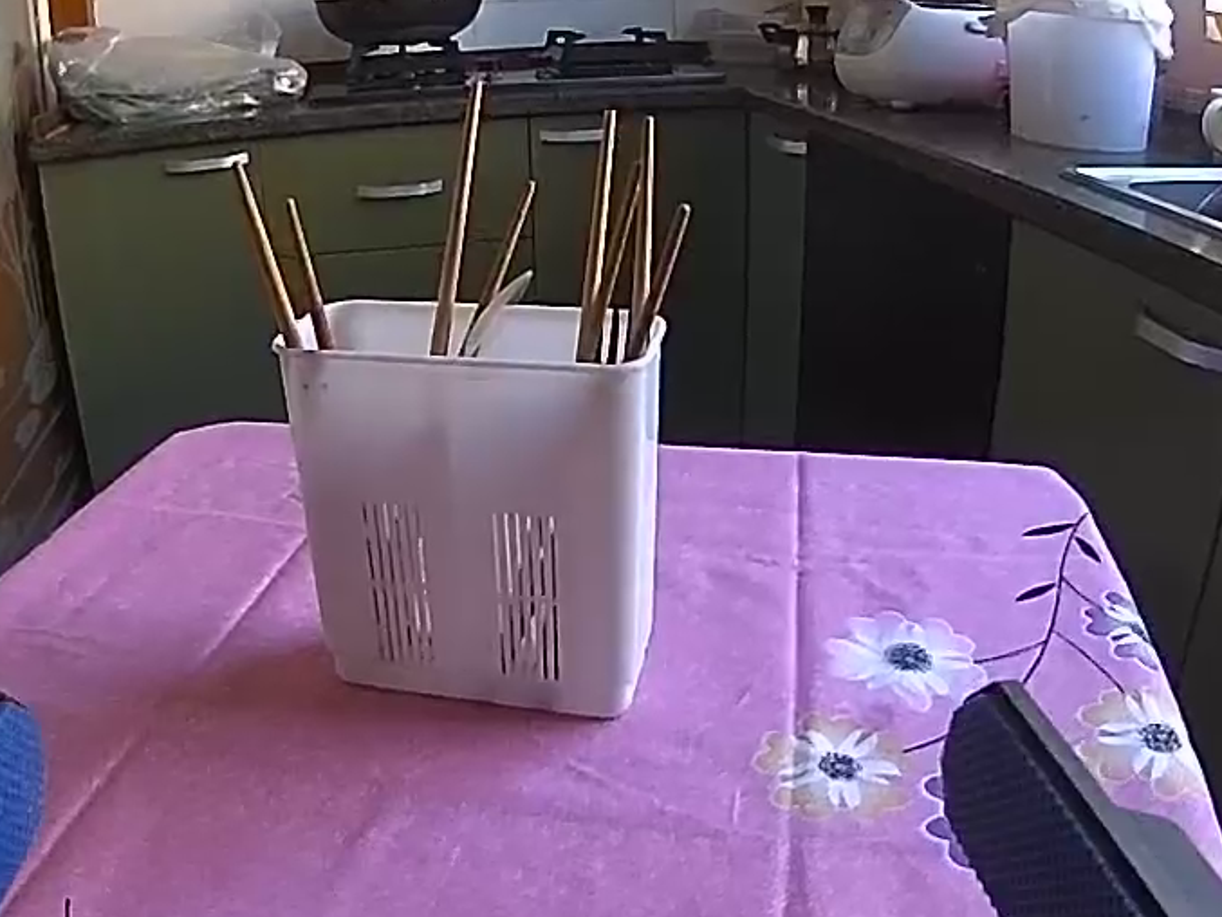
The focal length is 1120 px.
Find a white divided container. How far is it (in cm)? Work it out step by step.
Location: (484, 500)
Endpoints: (302, 498), (654, 514)
Apparent span = √((654 - 302)² + (514 - 498)²) = 352 px
Real span ≈ 13.8 cm
Depth = focal length × real span / apparent span = 1120 × 13.8 / 352 = 43.9 cm
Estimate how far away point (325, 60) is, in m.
2.31
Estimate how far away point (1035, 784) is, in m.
0.09
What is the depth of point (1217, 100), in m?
1.16
